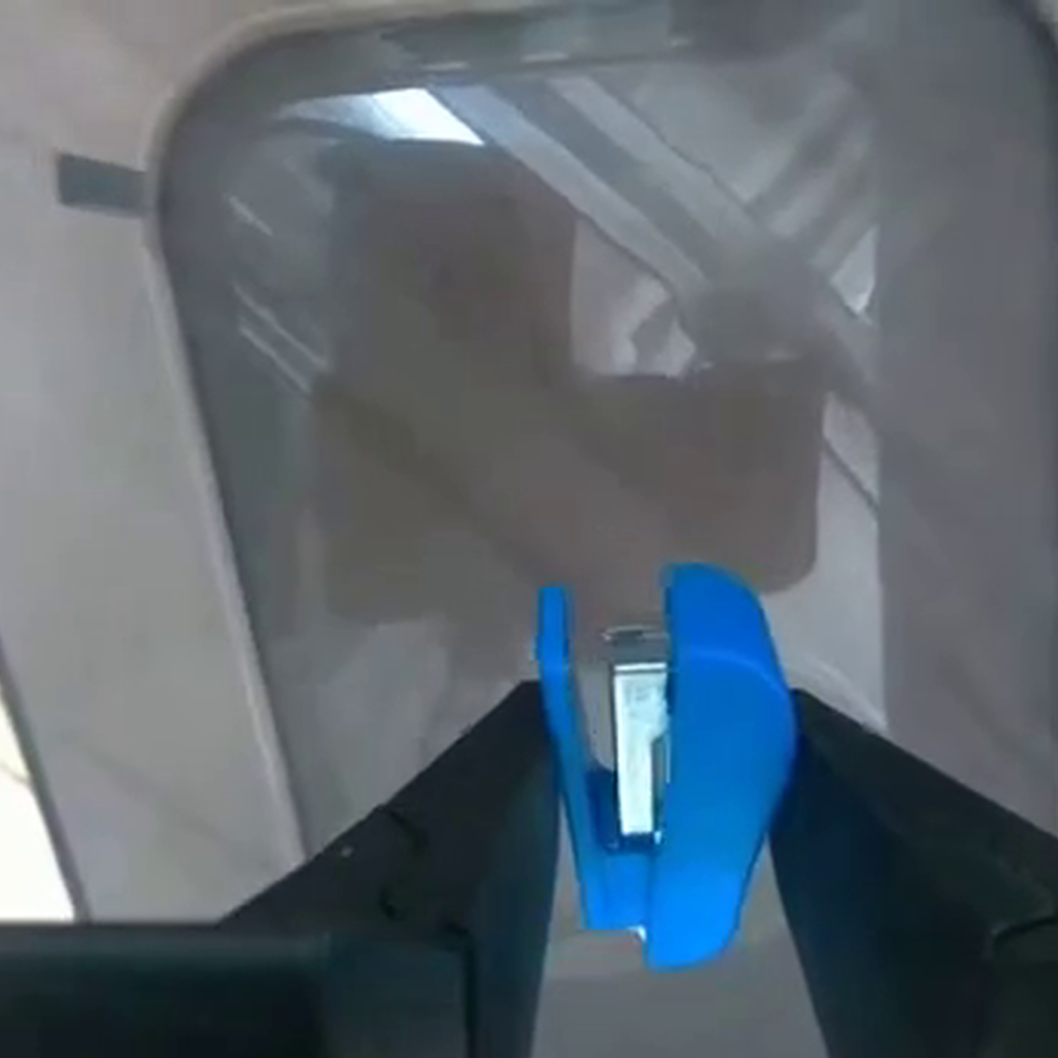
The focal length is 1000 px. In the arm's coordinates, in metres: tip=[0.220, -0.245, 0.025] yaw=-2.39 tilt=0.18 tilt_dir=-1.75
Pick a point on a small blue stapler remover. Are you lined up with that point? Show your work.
Small blue stapler remover: at (668, 811)
Spot straight below the gripper: (667, 724)
Offset right in the picture ≈ -0.004 m
Offset up in the picture ≈ -0.001 m
Picture right, in the arm's axes = (cos(yaw), sin(yaw)) = (cos(-2.39), sin(-2.39)) = (-0.731, -0.683)
Picture up, in the arm's axes = (-sin(yaw), cos(yaw)) = (0.683, -0.731)
Move = offset right × picture right + offset up × picture up = -0.004 × (-0.731, -0.683) + (-0.001) × (0.683, -0.731) = (0.002, 0.003) m
Goal = tip + move = (0.220, -0.245) + (0.002, 0.003) = (0.222, -0.242) m
Distance to move = √(0.002² + 0.003²) = 0.004 m
Lined up (within 0.02 m)? 0.004 < 0.02, so yes
